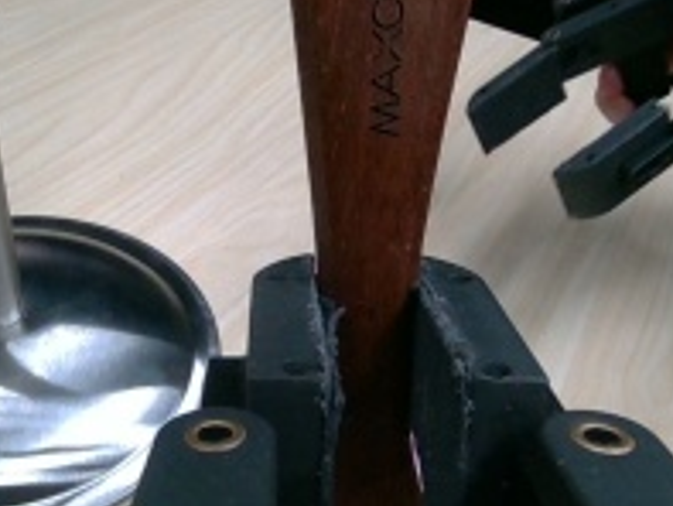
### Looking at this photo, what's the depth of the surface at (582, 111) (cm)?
47.1 centimeters

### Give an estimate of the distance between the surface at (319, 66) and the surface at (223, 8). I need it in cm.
45.4 centimeters

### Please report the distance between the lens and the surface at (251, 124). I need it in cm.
40.0 centimeters

